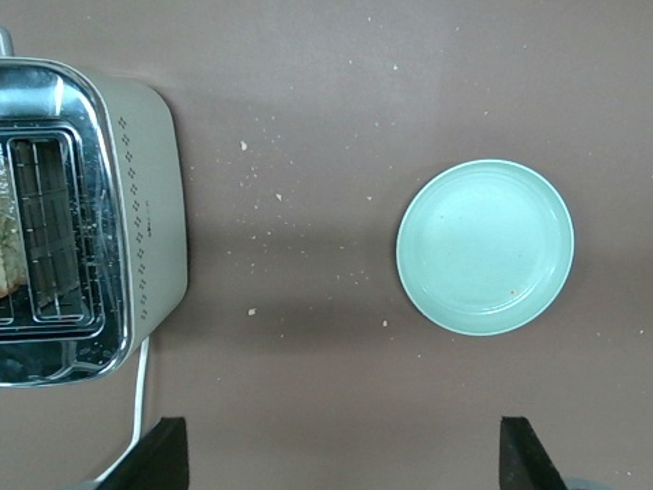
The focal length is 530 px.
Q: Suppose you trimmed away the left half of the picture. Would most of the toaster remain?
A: No.
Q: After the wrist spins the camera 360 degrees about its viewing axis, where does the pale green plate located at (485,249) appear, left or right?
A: Right.
